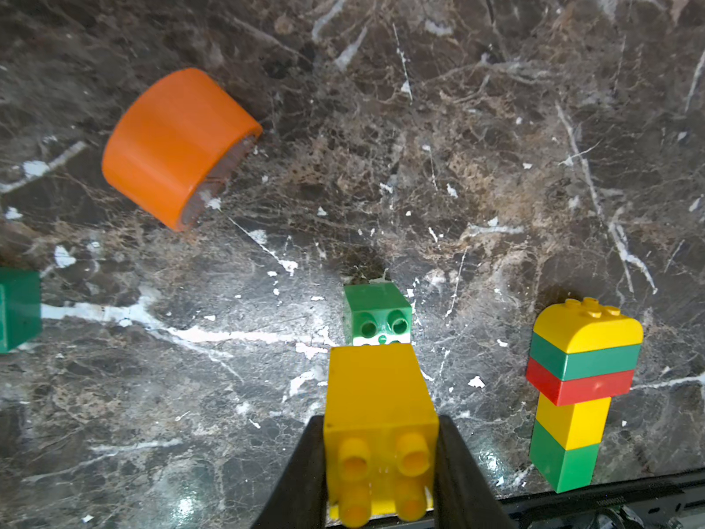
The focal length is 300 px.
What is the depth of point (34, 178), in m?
0.135
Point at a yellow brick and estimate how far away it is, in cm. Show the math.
Position in the image: (382, 421)
Edge pixels: (324, 438), (437, 431)
Apparent size = sqrt((437 - 324)^2 + (438 - 431)^2) = 113 px
Physical size: about 3.1 cm
Distance from the camera = focal length * physical size / apparent size = 300 * 3.1 / 113 = 8.2 cm
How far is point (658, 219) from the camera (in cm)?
22.3
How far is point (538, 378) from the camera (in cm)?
21.9
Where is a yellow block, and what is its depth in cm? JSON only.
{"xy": [573, 423], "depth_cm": 21.1}
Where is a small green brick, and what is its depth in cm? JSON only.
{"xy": [379, 313], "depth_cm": 14.8}
